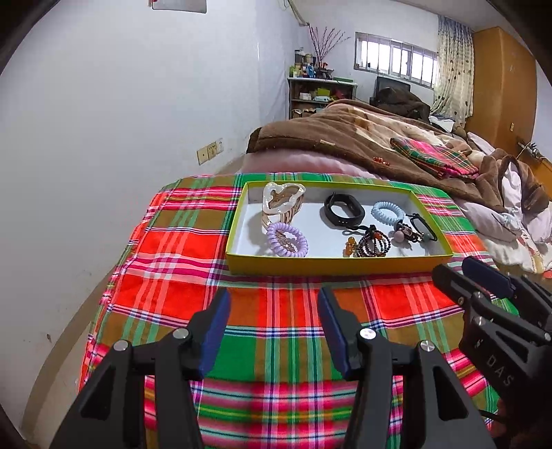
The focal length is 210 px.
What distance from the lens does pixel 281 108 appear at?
190.2cm

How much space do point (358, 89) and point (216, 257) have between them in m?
2.655

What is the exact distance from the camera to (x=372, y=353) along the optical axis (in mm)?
62

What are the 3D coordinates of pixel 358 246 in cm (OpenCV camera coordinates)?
(10.4, 1.0, 24.2)

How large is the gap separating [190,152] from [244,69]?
2.589 ft

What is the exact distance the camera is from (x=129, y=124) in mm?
635

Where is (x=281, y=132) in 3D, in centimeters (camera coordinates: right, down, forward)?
(2.3, -28.8, 53.1)

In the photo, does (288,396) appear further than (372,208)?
No

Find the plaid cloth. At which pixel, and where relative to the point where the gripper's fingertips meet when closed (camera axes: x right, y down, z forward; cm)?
(179, 262), offset (-11.0, -0.5, 10.5)

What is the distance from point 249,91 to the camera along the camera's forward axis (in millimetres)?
1327

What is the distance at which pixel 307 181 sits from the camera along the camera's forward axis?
0.310 m

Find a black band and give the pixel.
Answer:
(345, 207)

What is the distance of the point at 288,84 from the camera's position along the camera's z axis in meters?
1.870

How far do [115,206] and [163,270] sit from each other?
73.6cm

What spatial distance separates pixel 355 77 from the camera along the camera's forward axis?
72.07 inches

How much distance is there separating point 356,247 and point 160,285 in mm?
233

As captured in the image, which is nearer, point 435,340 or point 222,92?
point 435,340

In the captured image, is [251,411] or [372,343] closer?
[372,343]

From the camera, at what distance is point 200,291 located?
209 millimetres
